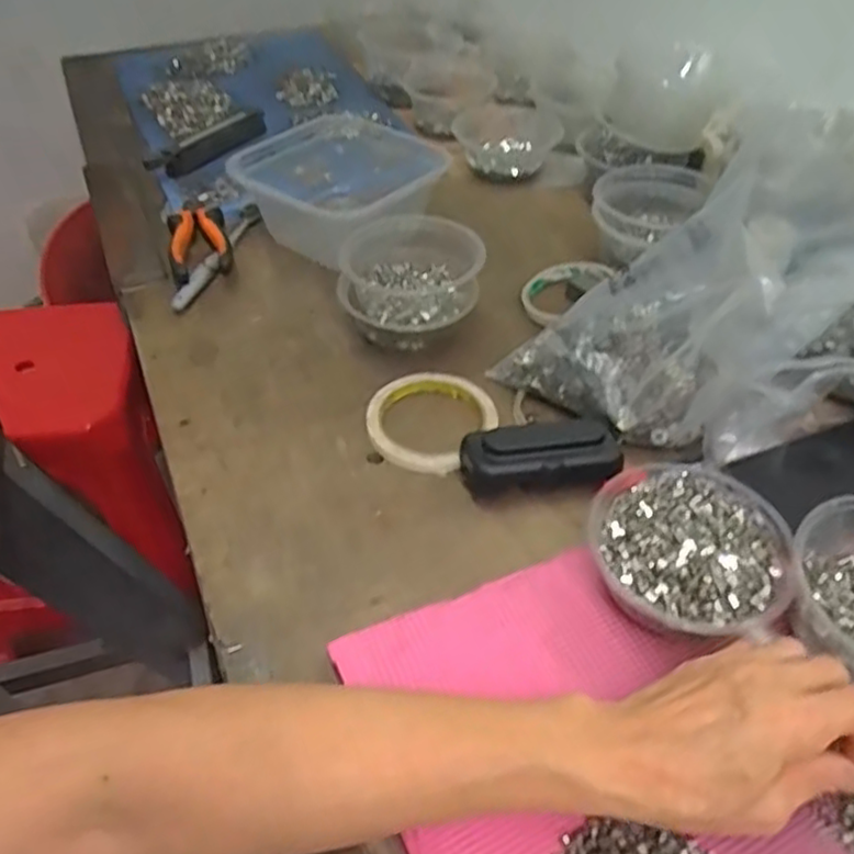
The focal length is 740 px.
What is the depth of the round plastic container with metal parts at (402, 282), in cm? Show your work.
Endpoints: (337, 283), (479, 284)
True size ≈ 12.0 cm
Size in pixels = √((479 - 337)² + (284 - 283)²) = 142 px
Distance = focal length × true size / size in pixels = 740 × 12.0 / 142 = 62.5 cm
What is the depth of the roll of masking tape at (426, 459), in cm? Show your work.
Endpoints: (365, 422), (499, 422)
True size ≈ 10.2 cm
Size in pixels = 499 - 365 = 134 px
Distance = focal length × true size / size in pixels = 740 × 10.2 / 134 = 56.3 cm
